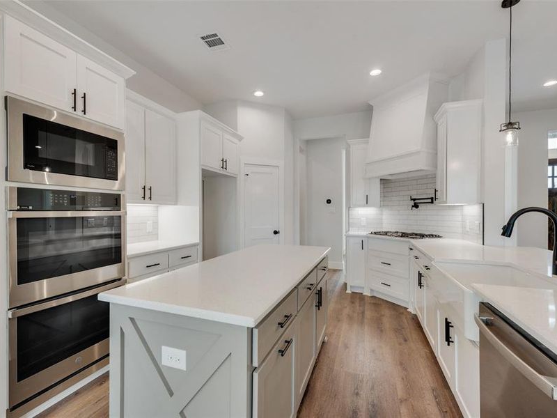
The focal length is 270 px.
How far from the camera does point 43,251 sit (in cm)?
165

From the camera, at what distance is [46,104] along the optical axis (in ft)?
5.47

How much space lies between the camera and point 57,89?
68.2 inches

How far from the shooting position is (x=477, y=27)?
8.51ft

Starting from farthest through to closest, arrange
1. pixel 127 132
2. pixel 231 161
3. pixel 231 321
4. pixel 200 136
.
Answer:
pixel 231 161, pixel 200 136, pixel 127 132, pixel 231 321

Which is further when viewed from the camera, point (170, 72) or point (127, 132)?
point (170, 72)

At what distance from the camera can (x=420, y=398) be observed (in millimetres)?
1886

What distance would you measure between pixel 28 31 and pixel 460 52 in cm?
382

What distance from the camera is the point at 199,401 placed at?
1006mm

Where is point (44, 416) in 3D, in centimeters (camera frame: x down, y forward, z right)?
(129, 162, -145)

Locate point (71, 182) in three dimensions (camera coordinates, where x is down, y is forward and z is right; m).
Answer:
(-0.18, 1.79, -1.42)

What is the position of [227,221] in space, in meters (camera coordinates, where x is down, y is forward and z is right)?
(0.20, 4.09, -0.79)

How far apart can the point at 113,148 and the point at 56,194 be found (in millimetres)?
567

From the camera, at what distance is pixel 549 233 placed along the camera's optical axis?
439 centimetres

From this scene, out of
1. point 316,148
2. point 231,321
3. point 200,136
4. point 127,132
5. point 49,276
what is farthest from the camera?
point 316,148

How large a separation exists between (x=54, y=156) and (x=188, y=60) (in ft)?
6.55

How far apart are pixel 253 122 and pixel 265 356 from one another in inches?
155

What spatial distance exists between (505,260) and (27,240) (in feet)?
10.2

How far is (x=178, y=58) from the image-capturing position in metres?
3.04

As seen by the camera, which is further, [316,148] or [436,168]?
[316,148]

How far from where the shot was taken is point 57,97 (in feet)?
5.69

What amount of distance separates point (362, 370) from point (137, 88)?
3683 millimetres
